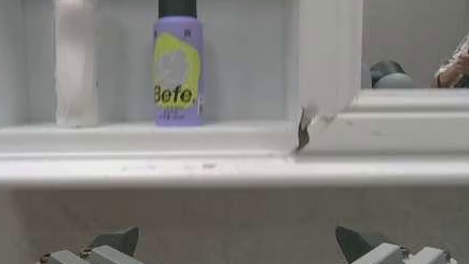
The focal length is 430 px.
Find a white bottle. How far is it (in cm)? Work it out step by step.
Pixel: (74, 40)
Opposite edges: (54, 40), (96, 40)
Size in pixels = 96 - 54 = 42 px
Physical size ≈ 3.5 cm
Distance from the camera = focal length * physical size / size in pixels = 430 * 3.5 / 42 = 35.8 cm
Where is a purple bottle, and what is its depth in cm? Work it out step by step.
Pixel: (179, 55)
Opposite edges: (153, 56), (202, 56)
Size in pixels = 202 - 153 = 49 px
Physical size ≈ 4.2 cm
Distance from the camera = focal length * physical size / size in pixels = 430 * 4.2 / 49 = 36.9 cm
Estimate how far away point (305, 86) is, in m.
0.33
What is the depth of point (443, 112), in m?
0.33
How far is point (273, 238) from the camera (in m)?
0.46
